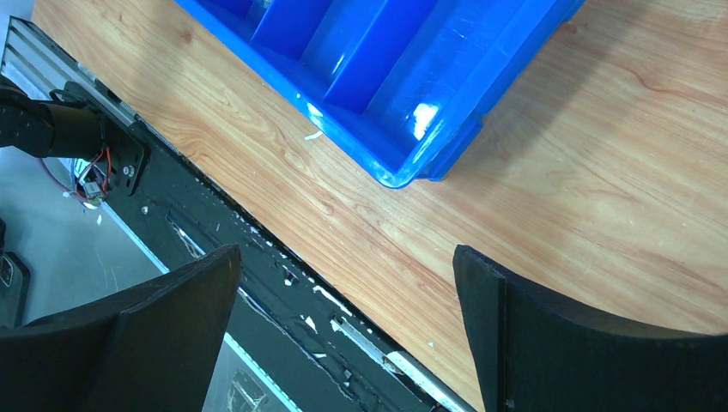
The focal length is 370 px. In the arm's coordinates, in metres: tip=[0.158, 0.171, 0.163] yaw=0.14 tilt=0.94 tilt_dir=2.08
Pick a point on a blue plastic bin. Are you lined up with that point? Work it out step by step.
Blue plastic bin: at (395, 69)
Going straight down, the gripper lands at: (441, 227)
Offset right in the image: about -0.035 m
Offset up in the image: about 0.125 m
Image right, in the arm's axes = (cos(yaw), sin(yaw)) = (cos(0.14), sin(0.14)) = (0.990, 0.140)
Image up, in the arm's axes = (-sin(yaw), cos(yaw)) = (-0.140, 0.990)
Move = offset right * image right + offset up * image up = -0.035 * (0.990, 0.140) + 0.125 * (-0.140, 0.990) = (-0.052, 0.119) m
New position = tip + move = (0.158, 0.171) + (-0.052, 0.119) = (0.106, 0.290) m
Distance to move = sqrt((-0.052)^2 + 0.119^2) = 0.130 m
Lined up (within 0.02 m)? 0.130 >= 0.02, so no
